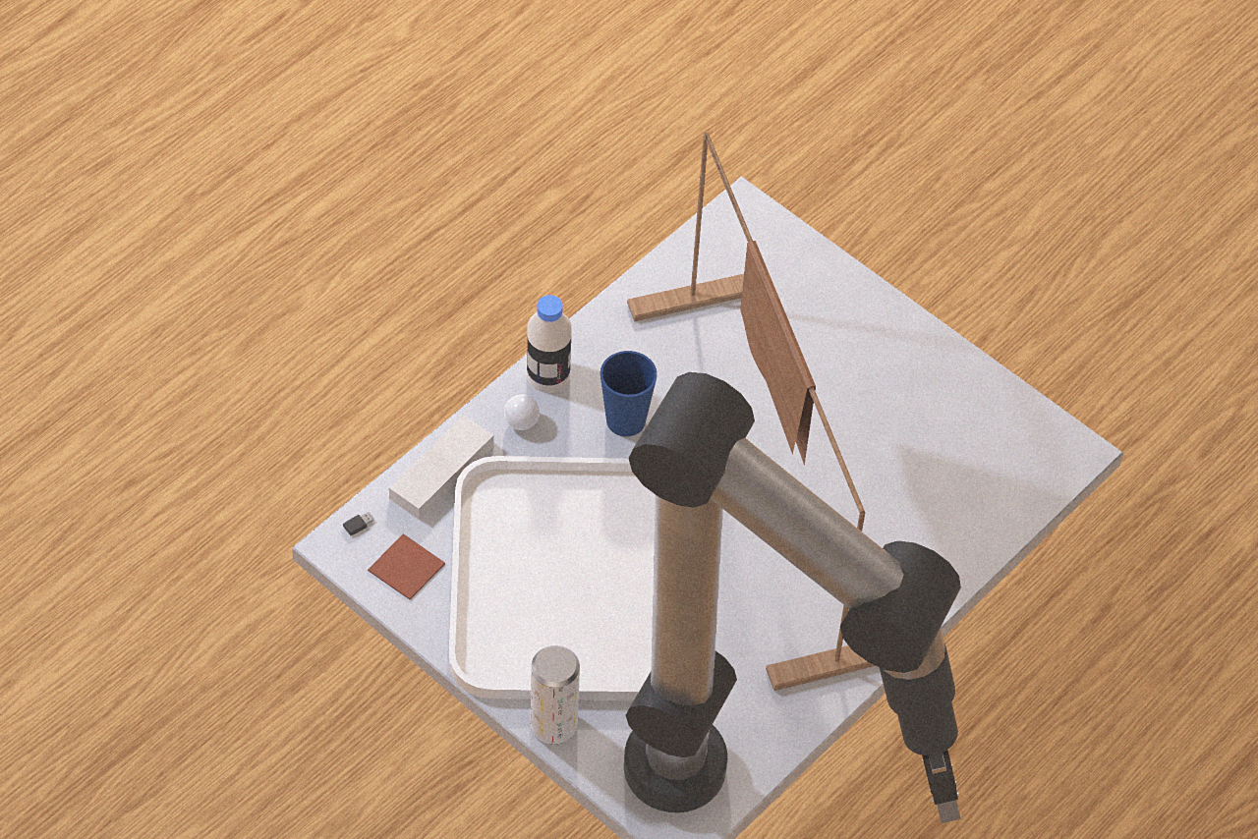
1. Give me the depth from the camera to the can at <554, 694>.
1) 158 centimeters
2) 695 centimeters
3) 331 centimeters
3) 331 centimeters
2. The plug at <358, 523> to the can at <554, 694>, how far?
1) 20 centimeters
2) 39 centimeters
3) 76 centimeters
2) 39 centimeters
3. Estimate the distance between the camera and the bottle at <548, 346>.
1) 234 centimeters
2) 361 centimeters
2) 361 centimeters
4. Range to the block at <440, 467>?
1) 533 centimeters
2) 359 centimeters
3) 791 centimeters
2) 359 centimeters
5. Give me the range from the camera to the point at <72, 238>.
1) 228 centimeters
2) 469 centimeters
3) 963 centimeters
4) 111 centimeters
2) 469 centimeters
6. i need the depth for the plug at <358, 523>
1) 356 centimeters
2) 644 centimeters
1) 356 centimeters
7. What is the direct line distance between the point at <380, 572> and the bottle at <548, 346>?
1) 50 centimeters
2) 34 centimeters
2) 34 centimeters
